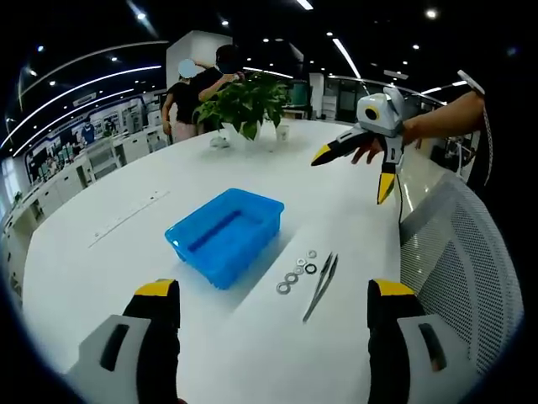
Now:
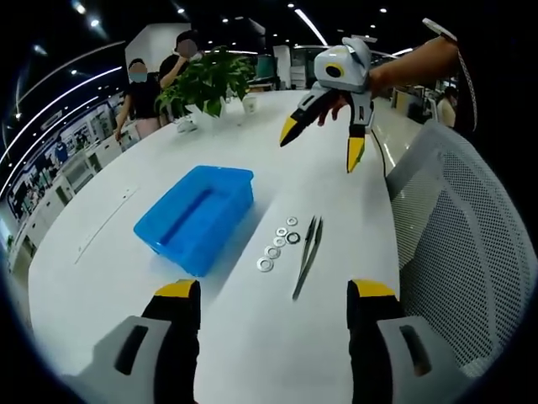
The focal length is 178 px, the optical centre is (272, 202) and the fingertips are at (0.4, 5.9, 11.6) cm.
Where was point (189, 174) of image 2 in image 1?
[223, 194]
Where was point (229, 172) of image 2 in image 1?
[262, 201]
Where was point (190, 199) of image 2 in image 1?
[221, 216]
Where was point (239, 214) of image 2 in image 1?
[266, 240]
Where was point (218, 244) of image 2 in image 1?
[243, 264]
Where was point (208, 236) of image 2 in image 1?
[239, 255]
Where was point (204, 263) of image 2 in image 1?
[228, 279]
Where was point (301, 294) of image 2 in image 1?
[310, 318]
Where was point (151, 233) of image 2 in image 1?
[181, 241]
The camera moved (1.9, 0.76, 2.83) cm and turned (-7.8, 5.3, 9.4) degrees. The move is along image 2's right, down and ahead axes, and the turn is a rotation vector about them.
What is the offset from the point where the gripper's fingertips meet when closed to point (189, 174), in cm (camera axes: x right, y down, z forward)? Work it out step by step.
Same point in image 1: (223, 194)
Lens distortion: too large to triangulate
Depth by eye ≈ 28.1 cm
Right of the camera ≈ -14.3 cm
Down from the camera ≈ -4.8 cm
Offset = (right, down, depth) - fingertips = (-14.3, -4.8, 28.1) - (0.4, 5.9, 11.6) = (-14.7, -10.7, 16.5) cm
Between the fingers? no
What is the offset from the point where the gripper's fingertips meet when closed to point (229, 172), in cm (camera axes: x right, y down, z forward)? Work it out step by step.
Same point in image 1: (262, 201)
Lens distortion: too large to triangulate
Depth by eye ≈ 27.4 cm
Right of the camera = (x - centre x) * depth / focal length = (229 - 272) * 27.4 / 178 = -6.6 cm
Down from the camera = (y - centre y) * depth / focal length = (172 - 202) * 27.4 / 178 = -4.6 cm
Offset = (right, down, depth) - fingertips = (-6.6, -4.6, 27.4) - (0.4, 5.9, 11.6) = (-7.0, -10.5, 15.8) cm
Between the fingers? no
